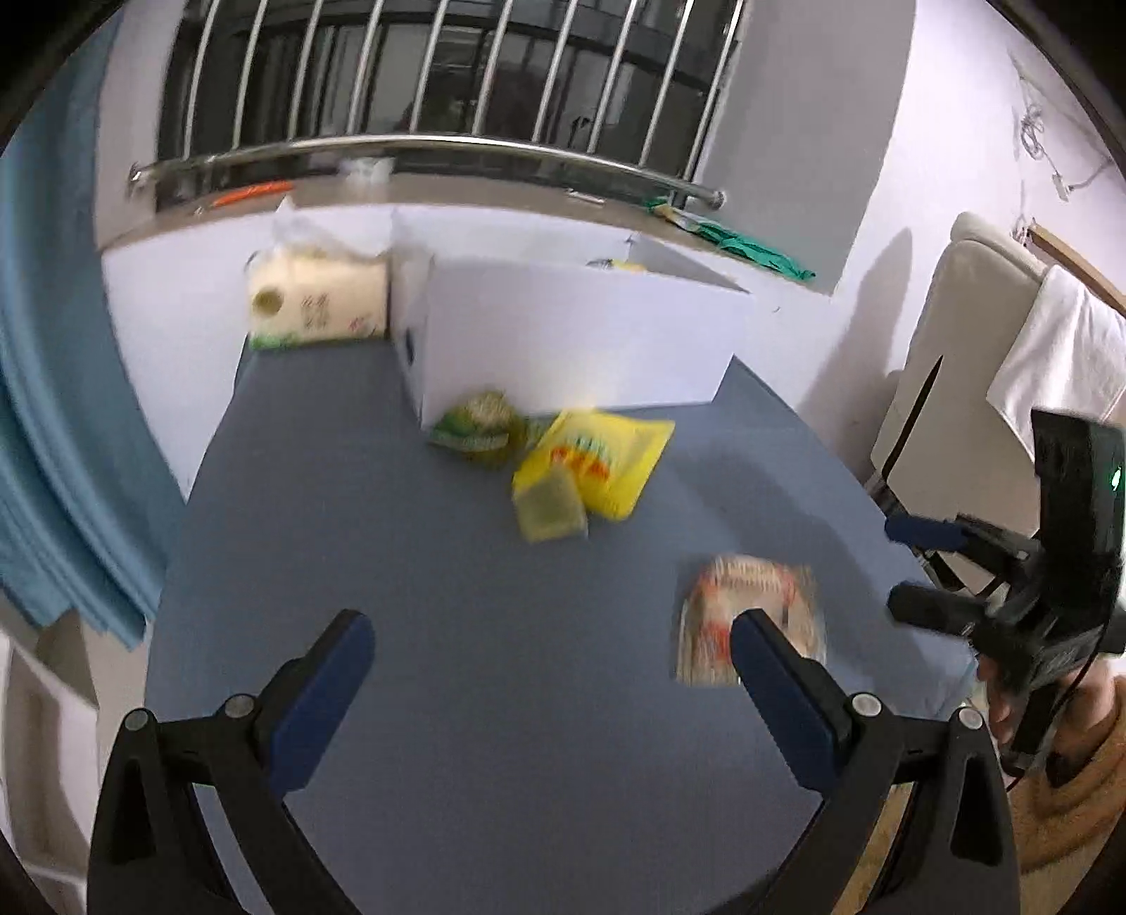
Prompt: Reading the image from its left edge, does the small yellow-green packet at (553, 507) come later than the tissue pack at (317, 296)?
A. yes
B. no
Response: A.

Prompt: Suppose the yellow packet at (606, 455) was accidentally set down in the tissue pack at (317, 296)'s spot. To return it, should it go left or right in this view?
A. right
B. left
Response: A.

